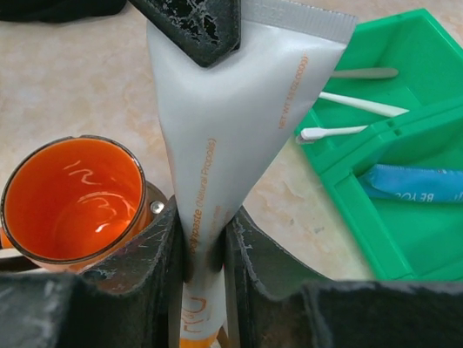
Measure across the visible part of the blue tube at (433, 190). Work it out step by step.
Physical span ≈ 3.1 cm
Endpoints: (432, 202), (435, 169)
Apparent span = √((435 − 432)² + (202 − 169)²) = 33 px
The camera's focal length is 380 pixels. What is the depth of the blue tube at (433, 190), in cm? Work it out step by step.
Distance = focal length × physical span ÷ apparent span = 380 × 3.1 ÷ 33 = 35.7 cm
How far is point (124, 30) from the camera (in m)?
0.469
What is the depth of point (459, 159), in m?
0.388
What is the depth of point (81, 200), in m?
0.299
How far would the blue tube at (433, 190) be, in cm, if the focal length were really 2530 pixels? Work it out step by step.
Distance = focal length × physical span ÷ apparent span = 2530 × 3.1 ÷ 33 = 237.7 cm
